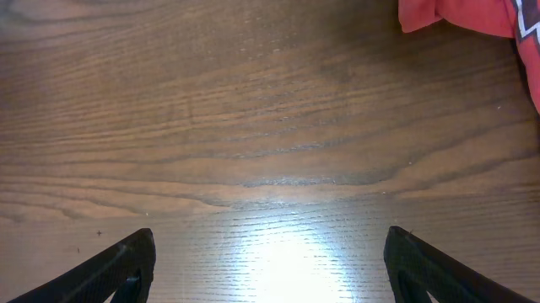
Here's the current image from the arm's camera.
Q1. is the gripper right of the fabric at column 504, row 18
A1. No.

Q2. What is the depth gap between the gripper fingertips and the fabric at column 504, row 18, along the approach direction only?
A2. 0.127 m forward.

